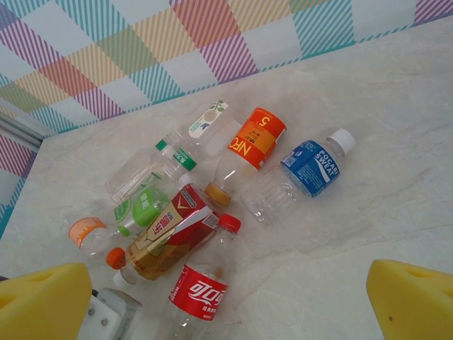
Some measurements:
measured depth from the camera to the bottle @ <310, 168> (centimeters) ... 33.3
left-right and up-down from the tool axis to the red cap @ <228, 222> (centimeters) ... 0.5 right, 15.0 down
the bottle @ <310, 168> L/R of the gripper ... right
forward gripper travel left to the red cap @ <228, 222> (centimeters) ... 23.1
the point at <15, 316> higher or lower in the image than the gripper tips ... lower
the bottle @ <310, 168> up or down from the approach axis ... down
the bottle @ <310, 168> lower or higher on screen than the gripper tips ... higher
